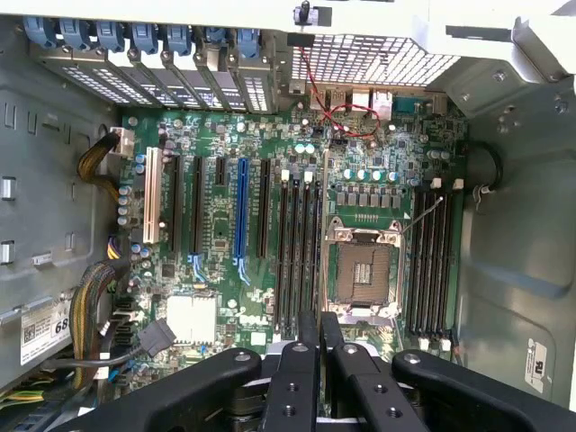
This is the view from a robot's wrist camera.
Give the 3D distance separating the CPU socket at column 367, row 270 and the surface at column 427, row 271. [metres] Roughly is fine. 0.06 m
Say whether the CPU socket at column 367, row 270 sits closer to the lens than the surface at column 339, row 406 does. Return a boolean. False
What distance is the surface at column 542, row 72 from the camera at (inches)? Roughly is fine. 8 in
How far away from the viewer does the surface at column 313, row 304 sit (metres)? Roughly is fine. 0.33 m
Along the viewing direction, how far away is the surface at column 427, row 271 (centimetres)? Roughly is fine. 33 cm
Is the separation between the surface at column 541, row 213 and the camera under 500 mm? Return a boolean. True
